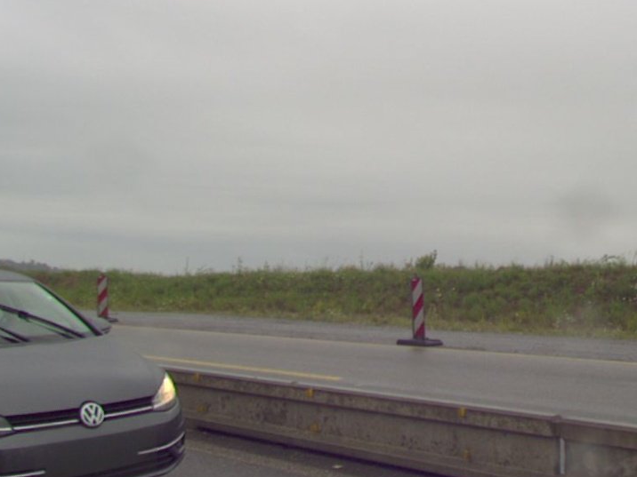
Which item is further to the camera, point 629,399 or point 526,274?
point 526,274

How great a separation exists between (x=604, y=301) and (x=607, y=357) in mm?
9379

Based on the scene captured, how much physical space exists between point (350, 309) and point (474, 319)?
4909mm

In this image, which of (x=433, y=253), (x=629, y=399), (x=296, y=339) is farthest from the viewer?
(x=433, y=253)

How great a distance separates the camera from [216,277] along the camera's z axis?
3571cm

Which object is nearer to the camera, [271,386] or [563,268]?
[271,386]

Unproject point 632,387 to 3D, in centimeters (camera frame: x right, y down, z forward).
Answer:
(361, 168, 992)

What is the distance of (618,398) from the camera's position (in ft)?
30.6

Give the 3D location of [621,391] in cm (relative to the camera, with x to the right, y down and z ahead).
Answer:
(339, 166, 962)

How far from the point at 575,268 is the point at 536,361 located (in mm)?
12083

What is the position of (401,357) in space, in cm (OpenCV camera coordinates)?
(132, 182, 1380)

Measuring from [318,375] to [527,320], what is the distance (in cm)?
1216

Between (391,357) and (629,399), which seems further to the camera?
(391,357)

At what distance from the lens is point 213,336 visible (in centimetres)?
1939

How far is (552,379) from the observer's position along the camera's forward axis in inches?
425

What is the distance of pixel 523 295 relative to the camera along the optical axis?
2421 cm

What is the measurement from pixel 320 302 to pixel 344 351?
1385cm

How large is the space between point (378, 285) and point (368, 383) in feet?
57.2

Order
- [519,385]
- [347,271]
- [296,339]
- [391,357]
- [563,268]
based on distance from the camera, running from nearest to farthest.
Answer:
[519,385] → [391,357] → [296,339] → [563,268] → [347,271]

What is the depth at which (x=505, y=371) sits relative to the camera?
38.4ft

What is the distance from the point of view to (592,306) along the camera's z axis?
72.9 feet

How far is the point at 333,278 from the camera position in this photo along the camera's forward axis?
30675mm

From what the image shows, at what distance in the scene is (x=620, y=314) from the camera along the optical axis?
69.8ft
